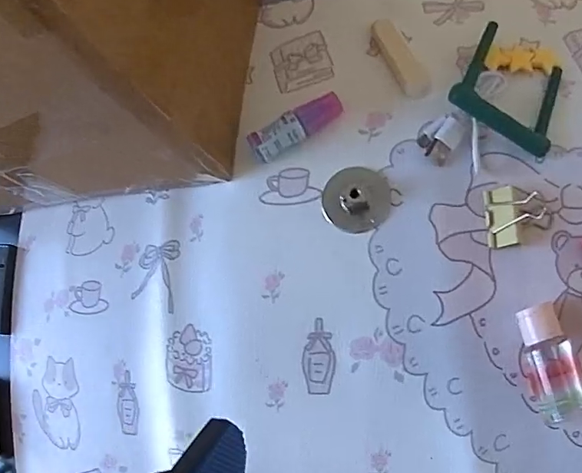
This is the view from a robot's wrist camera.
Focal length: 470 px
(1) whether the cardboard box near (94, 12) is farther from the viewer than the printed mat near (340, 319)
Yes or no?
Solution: No
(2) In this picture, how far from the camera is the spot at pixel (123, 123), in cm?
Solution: Roughly 20.9 centimetres.
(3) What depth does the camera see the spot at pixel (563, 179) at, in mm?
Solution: Roughly 234 millimetres from the viewpoint.
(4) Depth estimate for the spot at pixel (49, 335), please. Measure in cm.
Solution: It's about 30.7 centimetres away.
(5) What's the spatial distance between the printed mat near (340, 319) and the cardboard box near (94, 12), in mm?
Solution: Best guess: 190 millimetres.
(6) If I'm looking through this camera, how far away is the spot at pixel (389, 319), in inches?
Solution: It's 9.5 inches away.
